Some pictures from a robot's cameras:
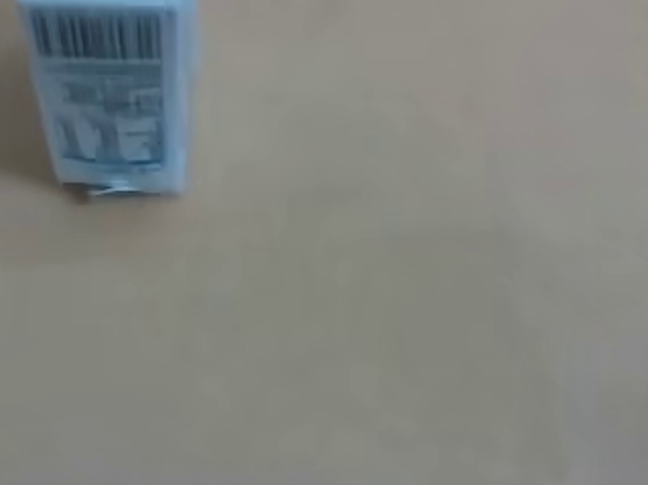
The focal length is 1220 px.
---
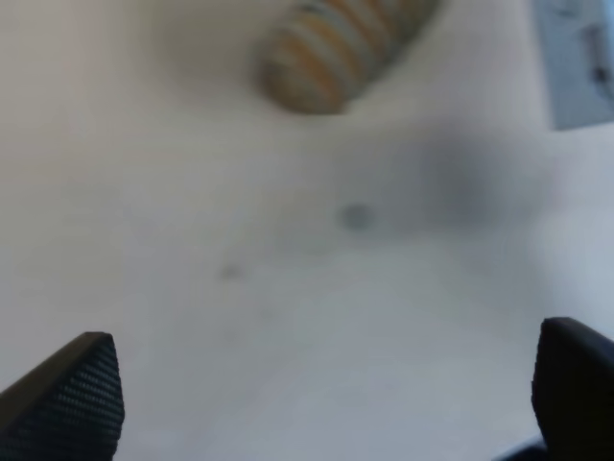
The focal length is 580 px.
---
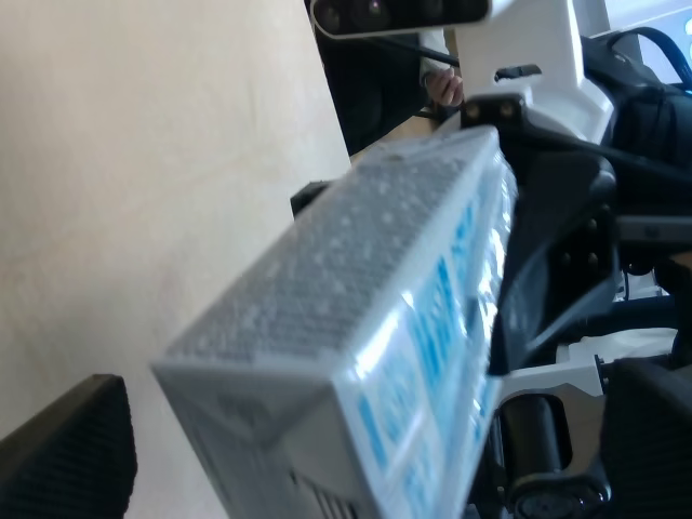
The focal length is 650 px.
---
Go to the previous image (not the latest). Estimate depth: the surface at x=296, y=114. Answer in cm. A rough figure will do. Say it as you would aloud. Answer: Thirty-four centimetres
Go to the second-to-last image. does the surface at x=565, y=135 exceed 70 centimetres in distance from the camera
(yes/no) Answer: No
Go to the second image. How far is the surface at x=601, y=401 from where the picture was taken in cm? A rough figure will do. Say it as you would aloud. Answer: Nine centimetres
